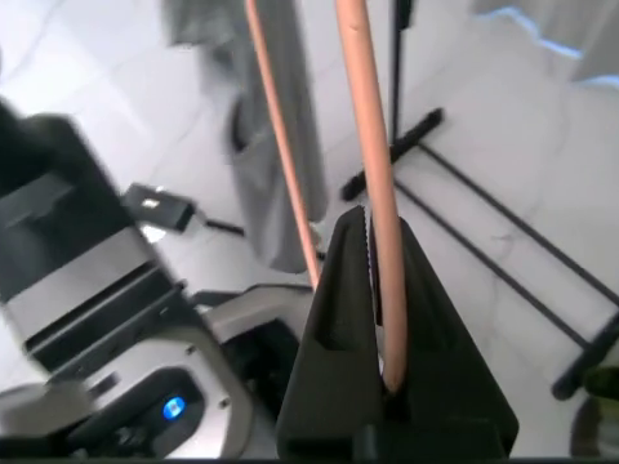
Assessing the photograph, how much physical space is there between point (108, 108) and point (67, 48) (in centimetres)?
36.9

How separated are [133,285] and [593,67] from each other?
4.470 feet

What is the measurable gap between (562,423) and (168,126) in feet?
4.53

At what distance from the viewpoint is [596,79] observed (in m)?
1.20

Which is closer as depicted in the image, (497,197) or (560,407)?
(560,407)

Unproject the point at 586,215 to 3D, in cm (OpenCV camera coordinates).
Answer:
(74.0, -4.3, 106.5)

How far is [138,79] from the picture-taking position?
1.49 metres

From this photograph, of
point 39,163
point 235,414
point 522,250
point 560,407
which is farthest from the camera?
point 522,250

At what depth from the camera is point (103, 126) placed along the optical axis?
1.42 m

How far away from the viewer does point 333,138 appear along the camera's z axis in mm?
1289

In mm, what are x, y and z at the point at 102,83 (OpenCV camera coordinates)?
(-725, -524, 1497)

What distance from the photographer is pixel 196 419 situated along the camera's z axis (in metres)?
0.40

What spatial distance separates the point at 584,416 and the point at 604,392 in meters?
0.32

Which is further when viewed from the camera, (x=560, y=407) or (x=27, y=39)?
(x=27, y=39)

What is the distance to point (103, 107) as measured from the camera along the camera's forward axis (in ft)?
4.77

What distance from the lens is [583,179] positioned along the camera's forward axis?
1104 millimetres

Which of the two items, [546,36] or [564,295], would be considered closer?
[564,295]

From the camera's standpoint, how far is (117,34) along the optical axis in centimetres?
158.5

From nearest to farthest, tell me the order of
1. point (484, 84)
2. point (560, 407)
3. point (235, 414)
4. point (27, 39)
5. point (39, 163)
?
point (235, 414) < point (39, 163) < point (560, 407) < point (484, 84) < point (27, 39)

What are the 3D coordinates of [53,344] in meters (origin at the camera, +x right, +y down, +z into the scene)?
(-0.246, 0.109, 0.413)

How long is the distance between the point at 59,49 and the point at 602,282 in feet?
6.36

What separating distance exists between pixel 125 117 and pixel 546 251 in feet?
4.45

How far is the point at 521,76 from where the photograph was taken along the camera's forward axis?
1266mm
